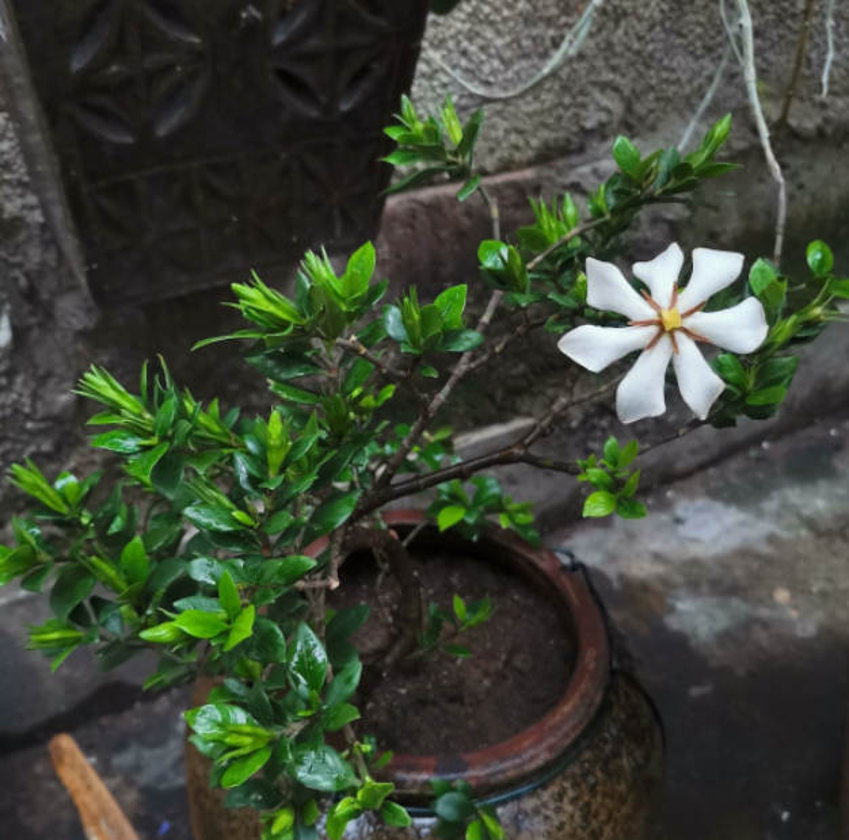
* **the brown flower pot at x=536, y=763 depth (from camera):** 46.4 cm
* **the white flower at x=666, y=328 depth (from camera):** 38.6 cm
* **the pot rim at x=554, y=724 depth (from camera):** 47.5 cm
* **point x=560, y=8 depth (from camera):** 61.8 cm
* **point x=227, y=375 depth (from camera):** 63.1 cm
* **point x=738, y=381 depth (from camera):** 41.9 cm
